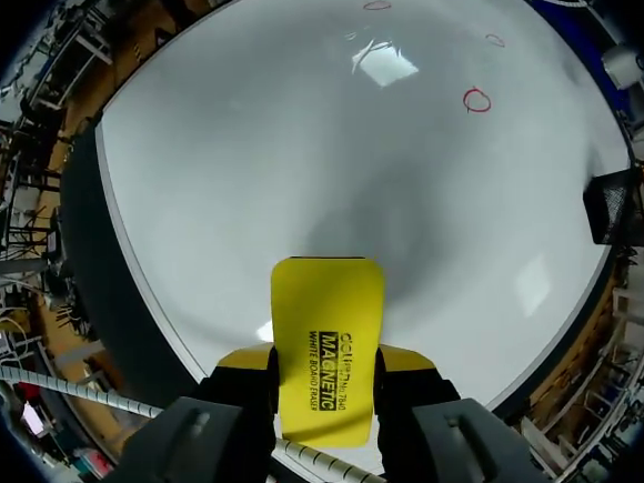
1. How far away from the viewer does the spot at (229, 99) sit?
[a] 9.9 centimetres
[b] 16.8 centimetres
b
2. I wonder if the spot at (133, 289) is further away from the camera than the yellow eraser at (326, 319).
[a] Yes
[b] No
a
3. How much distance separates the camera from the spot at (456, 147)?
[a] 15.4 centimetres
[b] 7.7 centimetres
a
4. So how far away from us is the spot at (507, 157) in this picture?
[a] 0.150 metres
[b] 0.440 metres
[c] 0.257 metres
a
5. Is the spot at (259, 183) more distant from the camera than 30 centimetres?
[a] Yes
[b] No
b
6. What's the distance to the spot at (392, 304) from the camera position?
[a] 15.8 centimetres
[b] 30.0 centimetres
a
